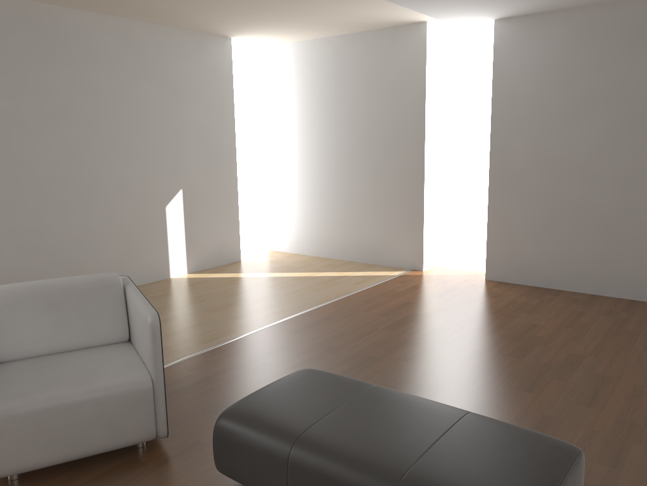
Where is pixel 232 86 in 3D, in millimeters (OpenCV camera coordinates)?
(-1046, -1804, 6465)

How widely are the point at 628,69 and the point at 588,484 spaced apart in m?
3.70

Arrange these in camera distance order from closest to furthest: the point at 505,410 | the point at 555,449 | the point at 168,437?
1. the point at 555,449
2. the point at 168,437
3. the point at 505,410

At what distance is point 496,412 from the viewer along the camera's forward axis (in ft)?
9.59

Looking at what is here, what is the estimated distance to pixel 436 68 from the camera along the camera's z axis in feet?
19.5

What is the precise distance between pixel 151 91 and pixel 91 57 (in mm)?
675

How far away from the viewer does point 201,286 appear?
5633mm

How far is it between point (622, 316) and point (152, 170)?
4.51 m

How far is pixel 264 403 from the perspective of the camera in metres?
2.32

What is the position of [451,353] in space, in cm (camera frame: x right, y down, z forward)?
(86, 74, 375)

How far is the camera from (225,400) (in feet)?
10.2

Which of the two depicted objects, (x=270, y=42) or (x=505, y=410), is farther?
(x=270, y=42)

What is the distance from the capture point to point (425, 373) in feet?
11.3

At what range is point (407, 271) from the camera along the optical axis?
20.0 feet

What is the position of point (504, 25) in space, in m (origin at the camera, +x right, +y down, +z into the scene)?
(1.69, -2.02, 5.22)

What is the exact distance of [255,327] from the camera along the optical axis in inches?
171

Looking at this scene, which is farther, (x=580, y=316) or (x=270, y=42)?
(x=270, y=42)

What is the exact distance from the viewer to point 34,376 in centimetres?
255

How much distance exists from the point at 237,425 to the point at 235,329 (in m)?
2.12

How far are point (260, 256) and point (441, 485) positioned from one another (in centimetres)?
547

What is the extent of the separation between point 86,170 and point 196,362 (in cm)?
247

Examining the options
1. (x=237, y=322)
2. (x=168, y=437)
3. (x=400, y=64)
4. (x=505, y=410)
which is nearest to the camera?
(x=168, y=437)

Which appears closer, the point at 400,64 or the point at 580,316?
the point at 580,316
